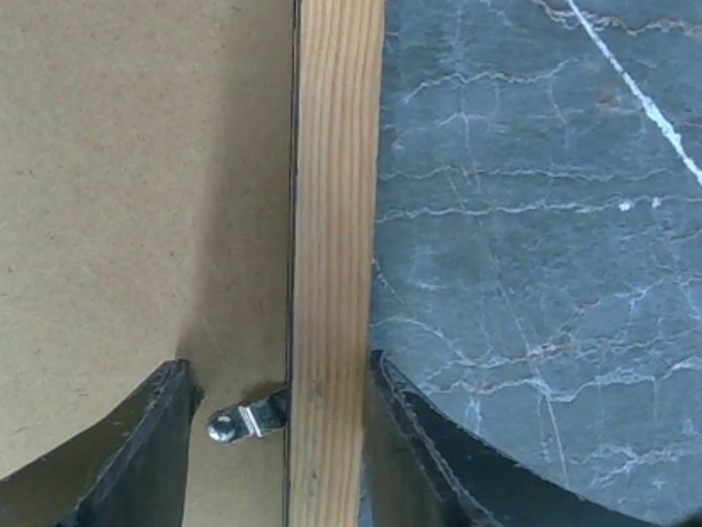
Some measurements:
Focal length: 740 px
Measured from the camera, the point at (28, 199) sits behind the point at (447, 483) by 61 mm.
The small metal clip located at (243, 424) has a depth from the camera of 160 mm.
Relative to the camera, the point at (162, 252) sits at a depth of 152 mm.
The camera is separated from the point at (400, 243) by 162 mm.
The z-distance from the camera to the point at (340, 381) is 157 mm.
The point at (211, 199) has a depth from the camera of 152 mm.
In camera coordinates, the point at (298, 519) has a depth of 161 mm.
